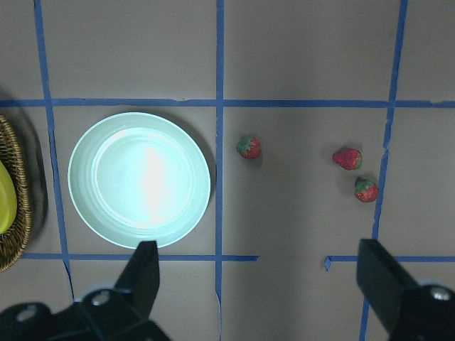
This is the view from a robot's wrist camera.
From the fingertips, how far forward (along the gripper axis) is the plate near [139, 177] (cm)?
31.3
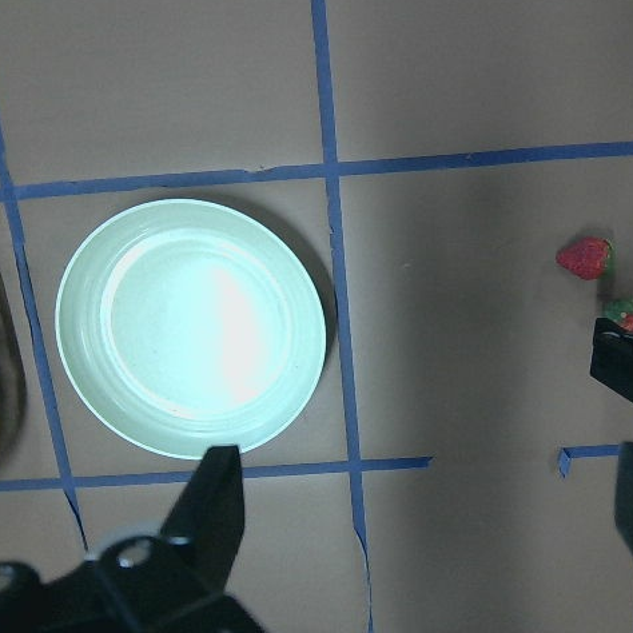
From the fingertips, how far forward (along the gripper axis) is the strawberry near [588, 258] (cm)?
29.1
